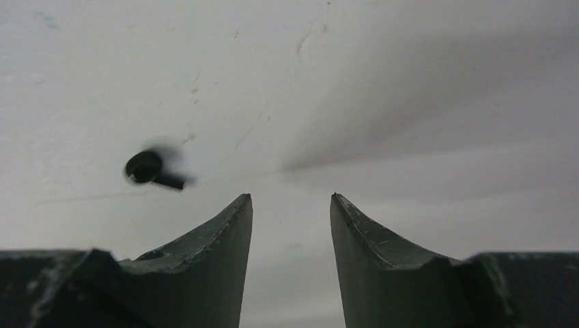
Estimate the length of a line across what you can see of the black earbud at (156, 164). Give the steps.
Actual size ≈ 1.4 cm
Edges: (154, 182), (158, 155)
Apparent size = √((158 - 154)² + (182 - 155)²) = 27 px
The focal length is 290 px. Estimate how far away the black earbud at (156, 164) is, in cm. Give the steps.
Depth = focal length · actual size / apparent size = 290 · 1.4 / 27 = 15.0 cm
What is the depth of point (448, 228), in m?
0.217
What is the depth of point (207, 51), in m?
0.125
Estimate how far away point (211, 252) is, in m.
0.077
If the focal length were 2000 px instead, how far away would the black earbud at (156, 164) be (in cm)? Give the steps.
Depth = focal length · actual size / apparent size = 2000 · 1.4 / 27 = 103.7 cm
